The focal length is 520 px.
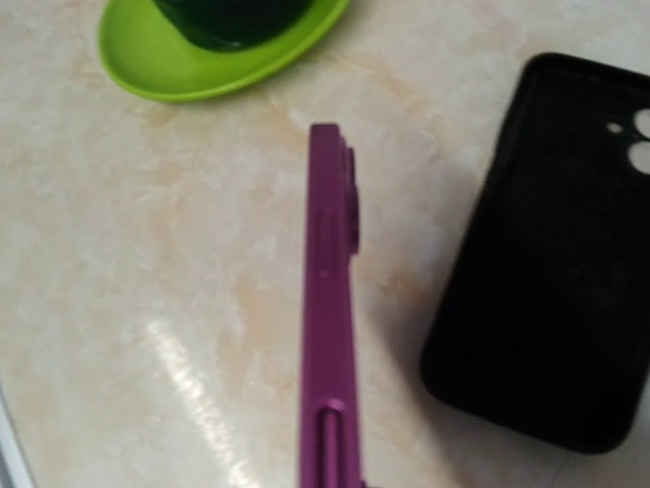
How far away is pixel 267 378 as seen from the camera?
0.638 feet

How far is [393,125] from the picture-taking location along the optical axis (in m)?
0.221

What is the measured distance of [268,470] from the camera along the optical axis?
0.182 metres

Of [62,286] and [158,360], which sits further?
[62,286]

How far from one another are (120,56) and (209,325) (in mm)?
158

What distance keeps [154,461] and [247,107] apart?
0.536 feet

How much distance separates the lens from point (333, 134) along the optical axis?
117 mm

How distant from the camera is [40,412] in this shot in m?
0.212

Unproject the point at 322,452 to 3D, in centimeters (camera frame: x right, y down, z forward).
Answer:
(0.0, 2.5, 5.9)

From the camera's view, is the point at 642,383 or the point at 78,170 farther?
the point at 78,170

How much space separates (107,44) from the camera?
263 millimetres

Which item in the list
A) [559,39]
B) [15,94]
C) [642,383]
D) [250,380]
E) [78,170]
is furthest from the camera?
[15,94]

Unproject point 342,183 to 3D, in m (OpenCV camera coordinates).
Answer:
(0.004, -0.012, 0.102)

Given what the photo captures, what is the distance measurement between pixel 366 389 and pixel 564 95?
0.486ft

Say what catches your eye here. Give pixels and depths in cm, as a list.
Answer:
- purple phone (327, 305): 7.6 cm

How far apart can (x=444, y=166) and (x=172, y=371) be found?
140 mm

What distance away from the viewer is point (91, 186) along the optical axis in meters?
0.250

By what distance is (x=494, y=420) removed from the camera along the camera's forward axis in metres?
0.169
